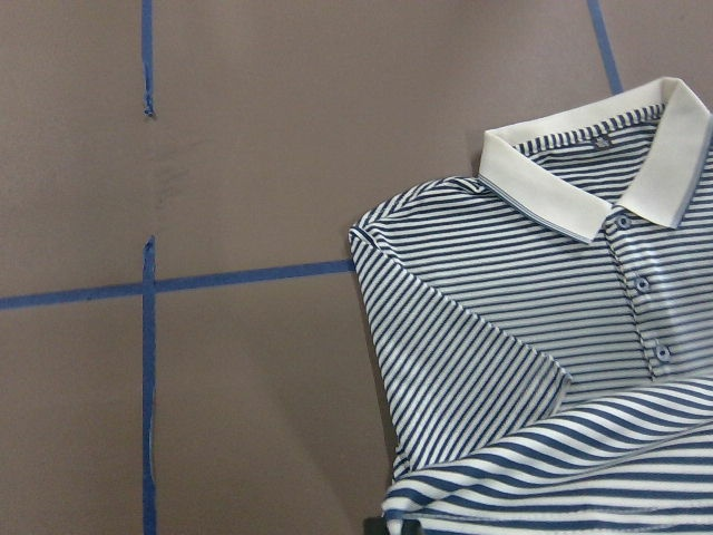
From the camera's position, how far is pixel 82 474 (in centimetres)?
38.0

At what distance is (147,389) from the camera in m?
0.39

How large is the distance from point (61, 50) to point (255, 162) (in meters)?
0.22

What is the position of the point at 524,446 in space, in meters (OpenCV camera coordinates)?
(0.083, 0.087, 0.256)

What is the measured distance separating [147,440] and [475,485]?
0.26m

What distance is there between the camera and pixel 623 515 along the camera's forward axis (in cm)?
22.8

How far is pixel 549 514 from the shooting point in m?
0.23

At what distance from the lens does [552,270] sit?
40.0cm

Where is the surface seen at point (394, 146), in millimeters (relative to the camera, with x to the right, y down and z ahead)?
(31, -103, 431)

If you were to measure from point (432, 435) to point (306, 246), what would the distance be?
6.75 inches

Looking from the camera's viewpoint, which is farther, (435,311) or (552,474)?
(435,311)

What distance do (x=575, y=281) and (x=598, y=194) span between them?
3.00 inches

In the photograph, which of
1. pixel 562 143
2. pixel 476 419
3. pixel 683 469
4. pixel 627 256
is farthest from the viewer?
pixel 562 143

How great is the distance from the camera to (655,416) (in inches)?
11.55

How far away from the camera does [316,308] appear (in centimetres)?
40.2

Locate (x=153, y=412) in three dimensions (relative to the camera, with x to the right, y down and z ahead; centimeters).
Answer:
(-15.3, 10.7, 38.9)

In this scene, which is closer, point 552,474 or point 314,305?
point 552,474

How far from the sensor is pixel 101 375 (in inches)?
15.61

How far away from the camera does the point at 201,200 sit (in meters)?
0.43

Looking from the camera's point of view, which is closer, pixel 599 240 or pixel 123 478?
pixel 123 478

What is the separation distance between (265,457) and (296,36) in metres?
0.35

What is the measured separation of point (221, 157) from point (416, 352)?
228mm

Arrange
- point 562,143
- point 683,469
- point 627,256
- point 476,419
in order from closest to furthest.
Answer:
point 683,469, point 476,419, point 627,256, point 562,143
